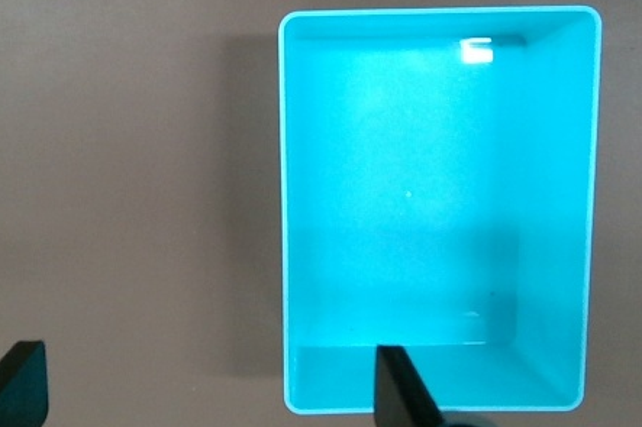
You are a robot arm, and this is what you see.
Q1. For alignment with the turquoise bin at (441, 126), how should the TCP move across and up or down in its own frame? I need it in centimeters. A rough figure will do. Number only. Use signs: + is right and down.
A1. (19, -4)

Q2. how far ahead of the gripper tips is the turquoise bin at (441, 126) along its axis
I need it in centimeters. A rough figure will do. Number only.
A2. 37

